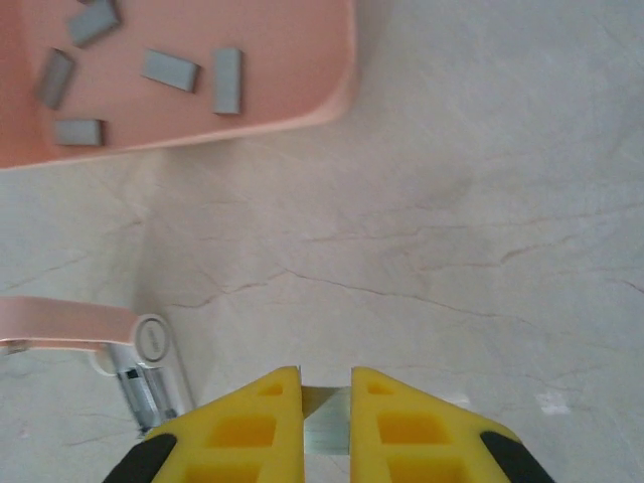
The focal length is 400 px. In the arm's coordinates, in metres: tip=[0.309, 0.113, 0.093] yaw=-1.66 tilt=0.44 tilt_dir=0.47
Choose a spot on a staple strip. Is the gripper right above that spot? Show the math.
Staple strip: at (324, 424)
Spot straight below the gripper: (323, 391)
Error right in the image ~ 0.002 m
Error up in the image ~ -0.004 m
Image right, in the arm's axes = (cos(yaw), sin(yaw)) = (cos(-1.66), sin(-1.66)) = (-0.089, -0.996)
Image up, in the arm's axes = (-sin(yaw), cos(yaw)) = (0.996, -0.089)
Move = error right * image right + error up * image up = 0.002 * (-0.089, -0.996) + (-0.004) * (0.996, -0.089) = (-0.004, -0.002) m
Goal = tip + move = (0.309, 0.113) + (-0.004, -0.002) = (0.305, 0.111) m
Length of the move = sqrt((-0.004)**2 + (-0.002)**2) = 0.004 m
Lined up (within 0.02 m)? 0.004 < 0.02, so yes
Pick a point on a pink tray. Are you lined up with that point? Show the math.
Pink tray: at (201, 121)
Spot straight below the gripper: (323, 391)
Error right in the image ~ -0.075 m
Error up in the image ~ 0.084 m
Image right, in the arm's axes = (cos(yaw), sin(yaw)) = (cos(-1.66), sin(-1.66)) = (-0.089, -0.996)
Image up, in the arm's axes = (-sin(yaw), cos(yaw)) = (0.996, -0.089)
Move = error right * image right + error up * image up = -0.075 * (-0.089, -0.996) + 0.084 * (0.996, -0.089) = (0.090, 0.067) m
Goal = tip + move = (0.309, 0.113) + (0.090, 0.067) = (0.399, 0.180) m
Length of the move = sqrt(0.090**2 + 0.067**2) = 0.112 m
Lined up (within 0.02 m)? 0.112 >= 0.02, so no
